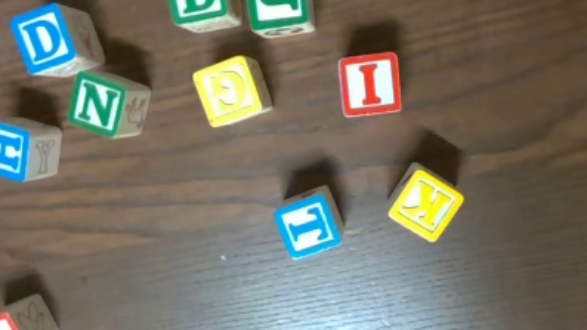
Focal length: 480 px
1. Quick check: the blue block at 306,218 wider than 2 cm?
yes
